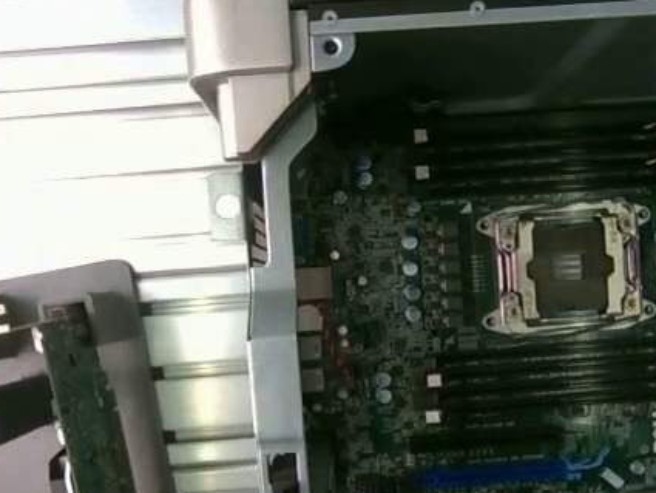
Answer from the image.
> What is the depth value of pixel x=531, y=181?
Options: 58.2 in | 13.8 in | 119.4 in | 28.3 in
13.8 in
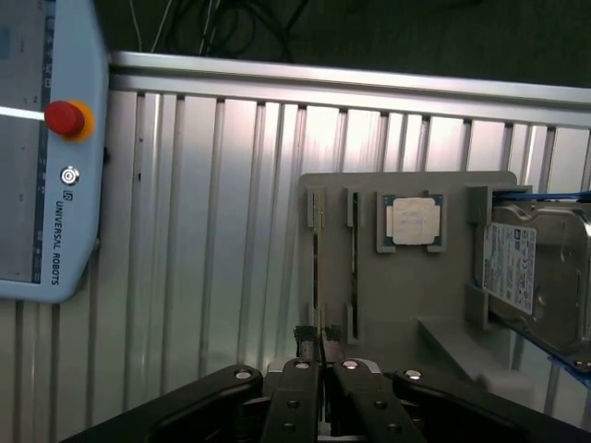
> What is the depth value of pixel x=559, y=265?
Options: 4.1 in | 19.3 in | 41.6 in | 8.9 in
8.9 in
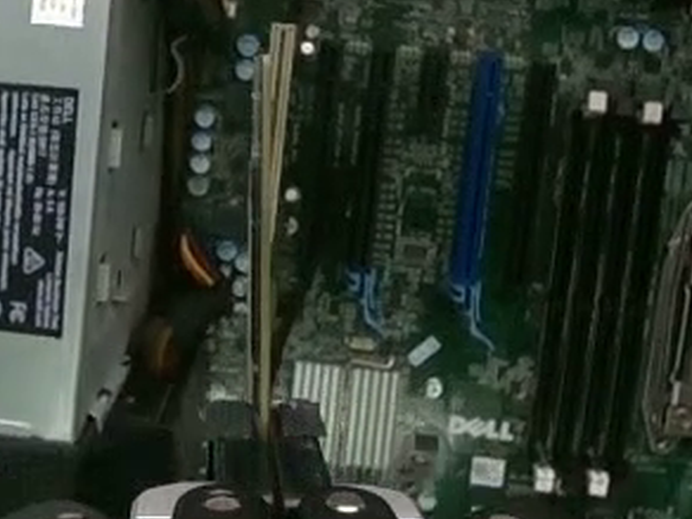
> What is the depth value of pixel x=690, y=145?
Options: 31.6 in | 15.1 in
15.1 in
